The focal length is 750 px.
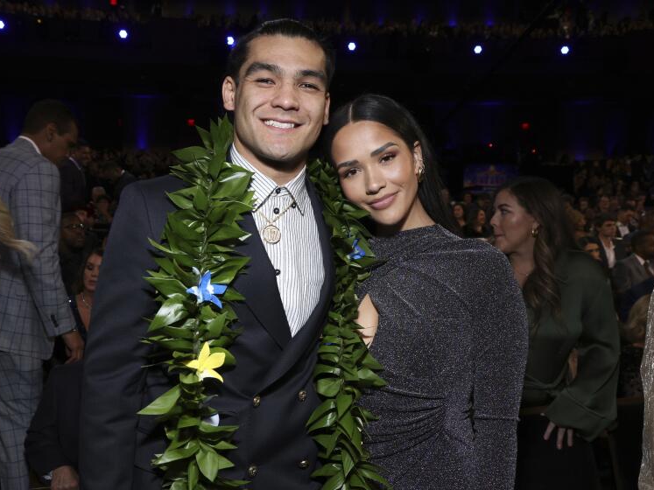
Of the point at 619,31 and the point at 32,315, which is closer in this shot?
the point at 32,315

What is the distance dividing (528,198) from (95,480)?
190cm

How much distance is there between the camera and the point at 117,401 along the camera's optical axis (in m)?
1.40

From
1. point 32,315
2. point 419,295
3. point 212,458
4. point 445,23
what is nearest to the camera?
point 212,458

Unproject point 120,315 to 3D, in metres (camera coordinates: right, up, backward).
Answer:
(-0.39, -0.13, -1.41)

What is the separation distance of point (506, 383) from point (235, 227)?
2.19 ft

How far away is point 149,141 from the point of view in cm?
1730

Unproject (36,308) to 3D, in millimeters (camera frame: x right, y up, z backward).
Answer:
(-1229, -268, -3155)

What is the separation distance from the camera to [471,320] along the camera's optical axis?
63.6 inches

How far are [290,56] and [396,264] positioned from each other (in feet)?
1.70

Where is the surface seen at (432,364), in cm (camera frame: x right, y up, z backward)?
(22, -26, -161)

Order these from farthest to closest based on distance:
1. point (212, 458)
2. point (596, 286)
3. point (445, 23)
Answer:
point (445, 23) → point (596, 286) → point (212, 458)

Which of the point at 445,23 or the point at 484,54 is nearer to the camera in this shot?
the point at 484,54

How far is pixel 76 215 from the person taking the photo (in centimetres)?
442

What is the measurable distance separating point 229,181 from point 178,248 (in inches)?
7.4

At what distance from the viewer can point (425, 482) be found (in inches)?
63.0

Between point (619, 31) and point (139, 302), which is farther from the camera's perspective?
point (619, 31)

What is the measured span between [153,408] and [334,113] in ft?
2.70

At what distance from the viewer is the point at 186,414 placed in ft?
4.58

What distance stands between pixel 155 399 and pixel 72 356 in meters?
1.96

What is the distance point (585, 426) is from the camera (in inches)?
97.1

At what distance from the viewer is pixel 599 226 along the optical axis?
23.2 feet

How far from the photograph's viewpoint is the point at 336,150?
1774 mm
